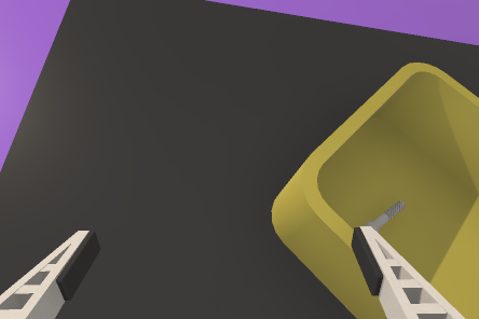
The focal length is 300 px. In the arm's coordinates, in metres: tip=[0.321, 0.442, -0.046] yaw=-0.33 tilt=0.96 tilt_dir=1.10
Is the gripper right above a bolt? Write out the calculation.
Bolt: at (386, 216)
Going straight down, the gripper lands at: (214, 257)
Gap right in the image ~ 0.095 m
Gap up in the image ~ 0.023 m
Image right, in the arm's axes = (cos(yaw), sin(yaw)) = (cos(-0.33), sin(-0.33)) = (0.946, -0.324)
Image up, in the arm's axes = (-sin(yaw), cos(yaw)) = (0.324, 0.946)
Move = gap right * image right + gap up * image up = 0.095 * (0.946, -0.324) + 0.023 * (0.324, 0.946) = (0.097, -0.009) m
New position = tip + move = (0.321, 0.442) + (0.097, -0.009) = (0.418, 0.433) m
Distance to move = sqrt(0.097**2 + (-0.009)**2) = 0.097 m
Lined up (within 0.02 m)? 0.097 >= 0.02, so no
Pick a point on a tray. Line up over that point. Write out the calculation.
Tray: at (457, 225)
Going straight down, the gripper lands at: (214, 257)
Gap right in the image ~ 0.146 m
Gap up in the image ~ 0.020 m
Image right, in the arm's axes = (cos(yaw), sin(yaw)) = (cos(-0.33), sin(-0.33)) = (0.946, -0.324)
Image up, in the arm's axes = (-sin(yaw), cos(yaw)) = (0.324, 0.946)
Move = gap right * image right + gap up * image up = 0.146 * (0.946, -0.324) + 0.020 * (0.324, 0.946) = (0.145, -0.028) m
New position = tip + move = (0.321, 0.442) + (0.145, -0.028) = (0.466, 0.414) m
Distance to move = sqrt(0.145**2 + (-0.028)**2) = 0.148 m
Already lined up (within 0.02 m)? 0.148 >= 0.02, so no
